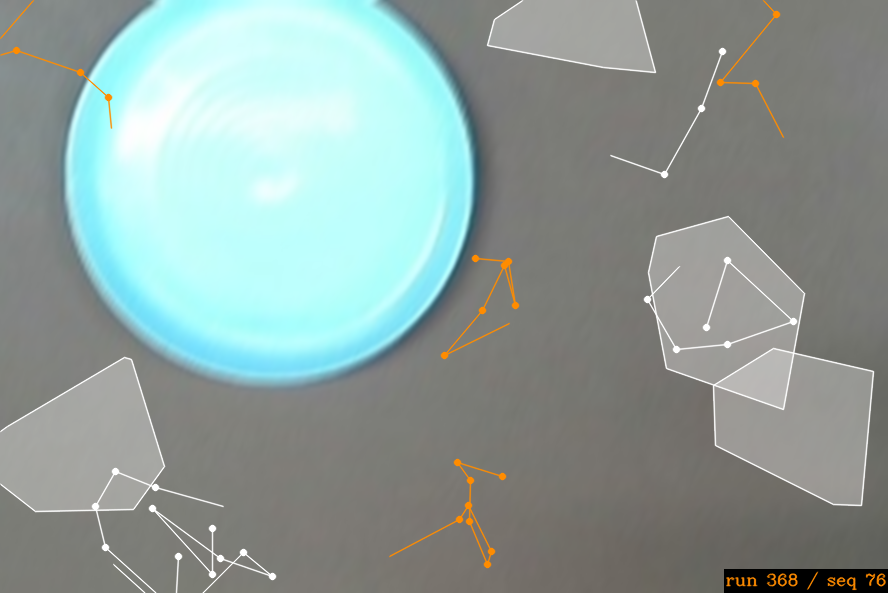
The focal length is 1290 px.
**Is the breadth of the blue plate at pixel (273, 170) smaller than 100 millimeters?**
no

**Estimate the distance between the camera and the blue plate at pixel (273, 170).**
about 592 millimeters

